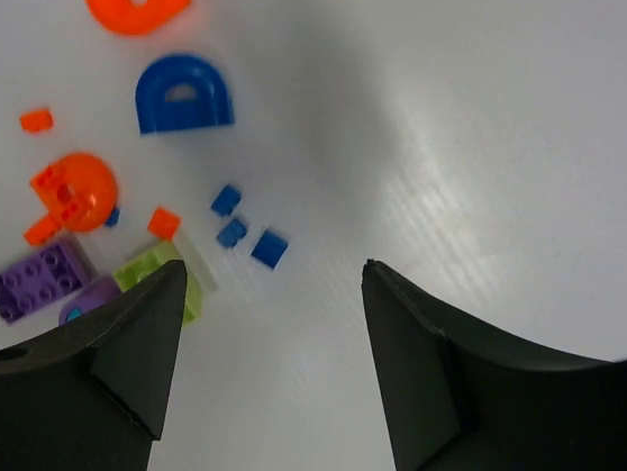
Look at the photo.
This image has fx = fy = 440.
Input: A tray lid slides in from the camera's right side. Which is hidden last: the lime green brick near (134, 269) or the purple brick near (34, 282)?
Output: the purple brick
Input: If this photo were rotated 90 degrees clockwise, would the purple brick near (34, 282) be below or above the lime green brick near (134, 269)?
Output: above
